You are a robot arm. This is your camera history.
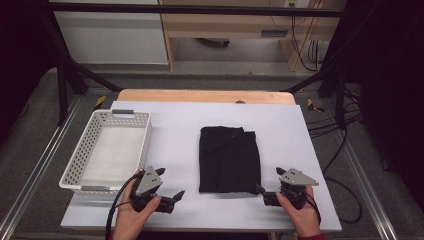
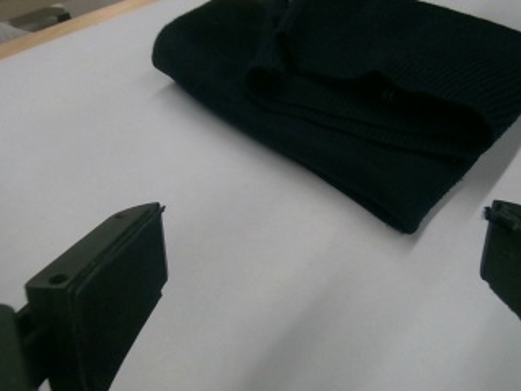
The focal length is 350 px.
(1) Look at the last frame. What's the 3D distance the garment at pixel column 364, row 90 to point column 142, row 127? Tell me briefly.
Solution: It comes to 6.4 inches.
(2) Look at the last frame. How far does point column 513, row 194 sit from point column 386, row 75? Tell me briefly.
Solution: That's roughly 4.1 inches.
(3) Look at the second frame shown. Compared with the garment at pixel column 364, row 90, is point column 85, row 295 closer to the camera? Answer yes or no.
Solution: Yes.
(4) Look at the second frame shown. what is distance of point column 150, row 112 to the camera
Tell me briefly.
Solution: Close to 11.0 inches.
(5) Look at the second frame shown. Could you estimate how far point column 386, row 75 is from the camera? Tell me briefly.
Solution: About 8.5 inches from the camera.
